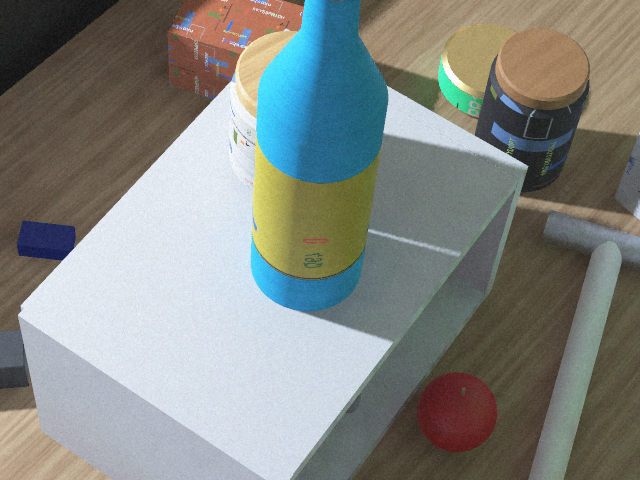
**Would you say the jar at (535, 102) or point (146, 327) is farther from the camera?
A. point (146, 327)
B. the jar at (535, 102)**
B

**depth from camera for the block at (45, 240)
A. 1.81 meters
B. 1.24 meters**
B

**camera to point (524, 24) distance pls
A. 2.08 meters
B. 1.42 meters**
B

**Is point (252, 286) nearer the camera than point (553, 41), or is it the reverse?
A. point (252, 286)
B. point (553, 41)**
A

